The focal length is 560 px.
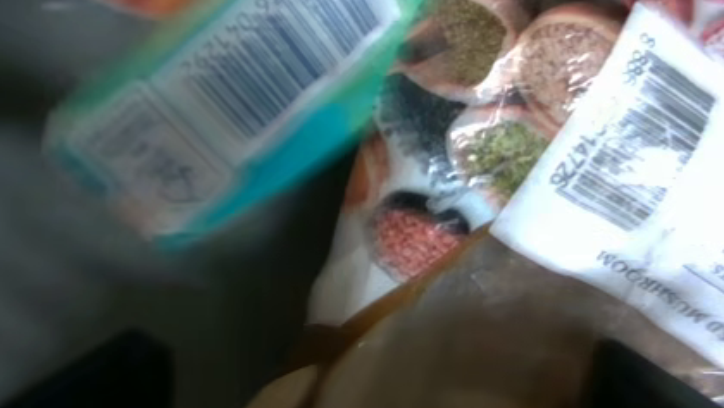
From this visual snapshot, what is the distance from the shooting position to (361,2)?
0.07 meters

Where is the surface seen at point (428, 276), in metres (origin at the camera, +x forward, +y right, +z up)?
(0.084, 0.010, -0.011)

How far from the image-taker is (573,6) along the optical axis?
0.07 m

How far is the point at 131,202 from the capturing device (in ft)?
0.25

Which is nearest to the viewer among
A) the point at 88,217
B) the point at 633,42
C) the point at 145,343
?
the point at 633,42

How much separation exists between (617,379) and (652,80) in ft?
0.14

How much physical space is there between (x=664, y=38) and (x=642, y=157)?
0.02m

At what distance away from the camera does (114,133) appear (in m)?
0.07

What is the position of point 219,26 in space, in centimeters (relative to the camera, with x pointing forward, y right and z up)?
(7.2, -1.8, 2.3)

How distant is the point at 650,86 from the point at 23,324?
0.14 meters

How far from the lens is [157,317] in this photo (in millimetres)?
134

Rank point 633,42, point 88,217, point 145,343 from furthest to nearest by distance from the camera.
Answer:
point 88,217, point 145,343, point 633,42

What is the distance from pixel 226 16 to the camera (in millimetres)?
72

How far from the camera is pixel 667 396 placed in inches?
2.88

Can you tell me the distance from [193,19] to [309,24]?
1.5 cm

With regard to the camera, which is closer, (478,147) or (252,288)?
(478,147)

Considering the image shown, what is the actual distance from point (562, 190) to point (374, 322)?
0.114 ft

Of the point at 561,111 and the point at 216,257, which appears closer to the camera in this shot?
the point at 561,111

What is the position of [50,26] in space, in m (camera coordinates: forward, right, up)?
(0.117, -0.066, 0.038)

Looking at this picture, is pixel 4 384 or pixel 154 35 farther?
pixel 4 384

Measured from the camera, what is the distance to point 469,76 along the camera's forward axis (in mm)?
75

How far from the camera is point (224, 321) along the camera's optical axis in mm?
134

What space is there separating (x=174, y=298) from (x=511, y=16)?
0.10 m
